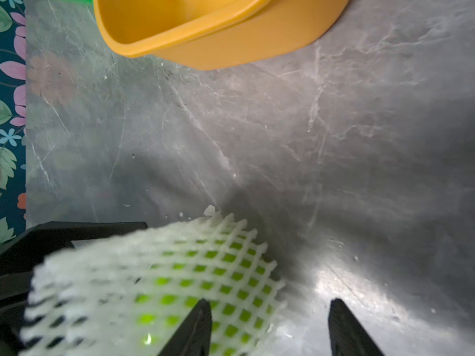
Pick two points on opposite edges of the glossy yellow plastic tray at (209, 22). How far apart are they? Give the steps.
True size: about 14.3 cm
Opposite edges: (97, 22), (334, 22)
Size in pixels = 334 - 97 = 237 px
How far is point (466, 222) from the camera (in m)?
0.107
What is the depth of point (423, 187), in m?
0.115
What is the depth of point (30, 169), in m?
0.430
